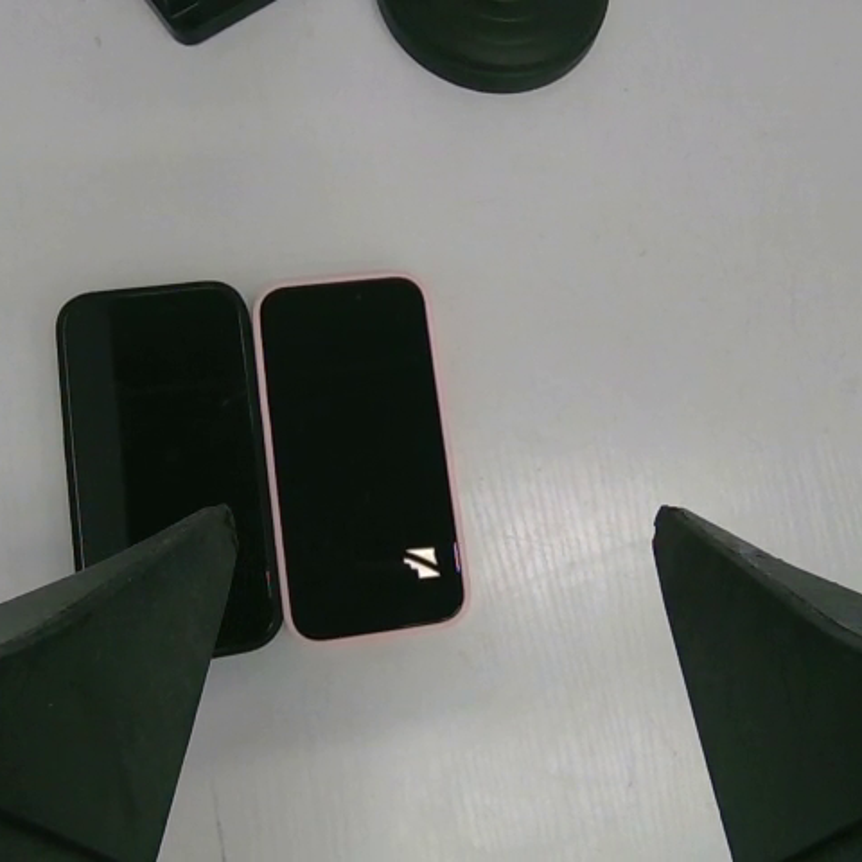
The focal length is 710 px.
| the pink-cased phone near 349,282 width, estimated (cm) | 7.4 |
| the pink-cased phone near 349,282 actual length (cm) | 15.0 |
| the pink-cased phone near 349,282 range from camera (cm) | 29.8 |
| direct distance the black round-base clamp stand near 492,45–the pink-cased phone near 349,282 (cm) | 13.1 |
